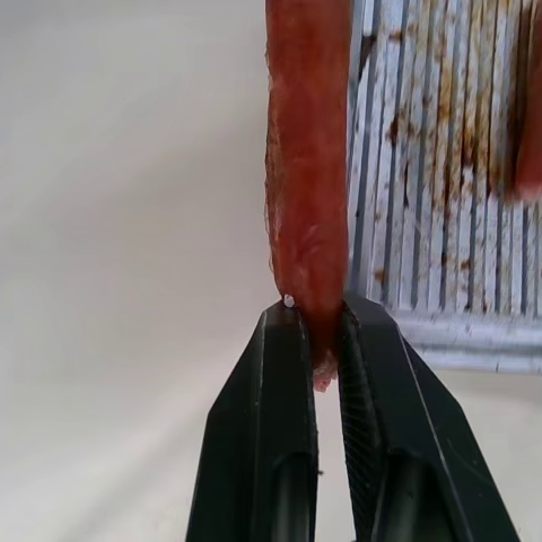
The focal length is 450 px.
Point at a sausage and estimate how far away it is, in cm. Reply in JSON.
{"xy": [308, 31], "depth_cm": 8.0}
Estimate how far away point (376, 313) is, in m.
0.08
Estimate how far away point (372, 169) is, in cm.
18.8
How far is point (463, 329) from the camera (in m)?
0.20
